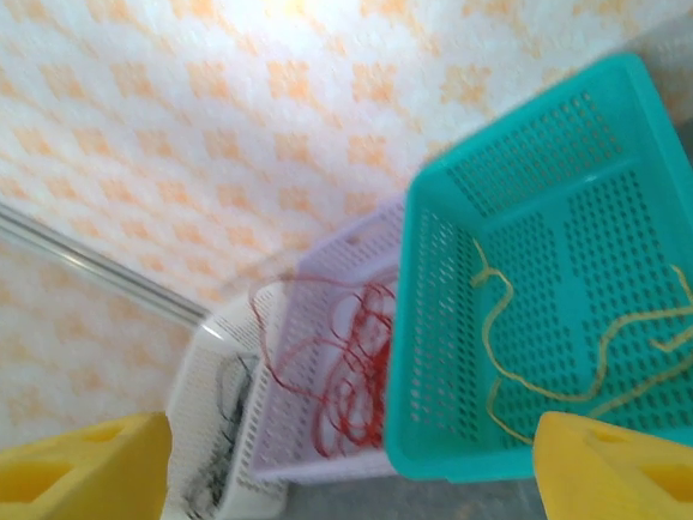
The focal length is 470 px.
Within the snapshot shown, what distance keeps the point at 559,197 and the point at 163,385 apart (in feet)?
2.506

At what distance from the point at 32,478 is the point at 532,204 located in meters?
0.541

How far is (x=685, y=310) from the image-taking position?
1.047 ft

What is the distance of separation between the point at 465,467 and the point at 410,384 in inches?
4.04

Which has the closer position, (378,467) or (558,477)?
(558,477)

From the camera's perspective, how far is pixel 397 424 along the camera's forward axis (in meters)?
0.388

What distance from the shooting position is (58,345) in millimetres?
796

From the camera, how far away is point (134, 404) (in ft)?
2.788

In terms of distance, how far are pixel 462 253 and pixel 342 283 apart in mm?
241

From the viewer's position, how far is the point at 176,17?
47.2 cm

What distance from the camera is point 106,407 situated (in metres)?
0.815

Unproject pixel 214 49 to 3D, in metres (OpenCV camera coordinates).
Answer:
(-0.140, -0.223, 0.494)

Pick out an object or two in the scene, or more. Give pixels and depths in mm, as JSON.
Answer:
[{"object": "teal plastic basket", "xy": [444, 336], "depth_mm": 465}]

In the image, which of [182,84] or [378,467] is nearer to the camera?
[378,467]

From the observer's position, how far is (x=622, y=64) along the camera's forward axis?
1.326 ft

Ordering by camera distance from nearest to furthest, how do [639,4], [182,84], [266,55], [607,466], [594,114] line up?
[607,466] < [639,4] < [594,114] < [266,55] < [182,84]

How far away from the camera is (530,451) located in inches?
11.57

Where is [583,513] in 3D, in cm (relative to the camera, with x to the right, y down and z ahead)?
(3.9, 4.1, 7.5)
